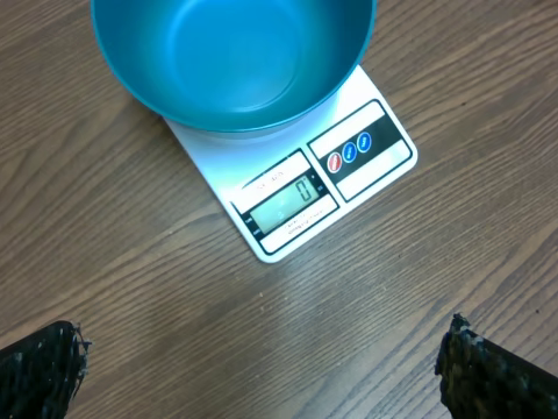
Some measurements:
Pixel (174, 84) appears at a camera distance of 27 centimeters.
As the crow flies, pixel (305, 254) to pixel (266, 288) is 4 centimeters.
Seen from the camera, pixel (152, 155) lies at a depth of 31 centimeters.
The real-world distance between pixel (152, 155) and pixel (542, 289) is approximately 33 centimeters.
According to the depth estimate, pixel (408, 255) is 31 centimeters from the camera.
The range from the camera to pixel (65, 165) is 30 centimeters.
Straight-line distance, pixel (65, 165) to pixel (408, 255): 29 centimeters.
